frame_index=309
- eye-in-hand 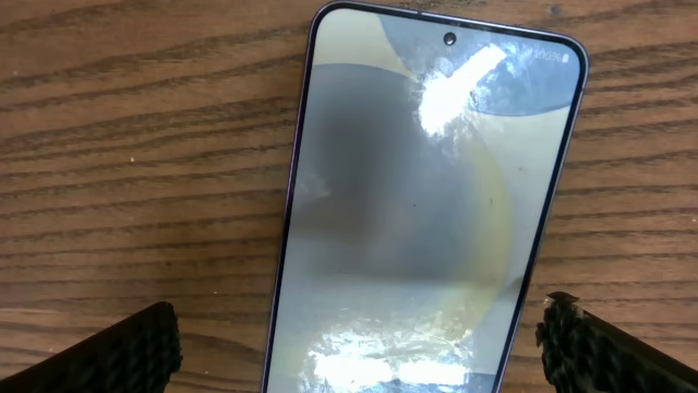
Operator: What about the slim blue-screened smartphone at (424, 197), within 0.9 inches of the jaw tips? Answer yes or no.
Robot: No.
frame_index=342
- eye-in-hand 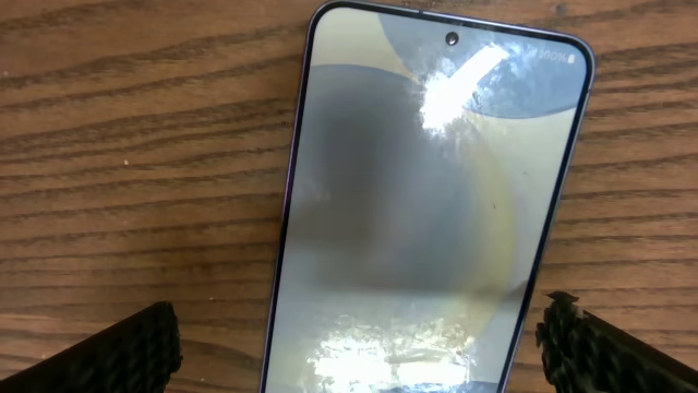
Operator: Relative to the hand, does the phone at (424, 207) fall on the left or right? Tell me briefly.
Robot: Hmm, right.
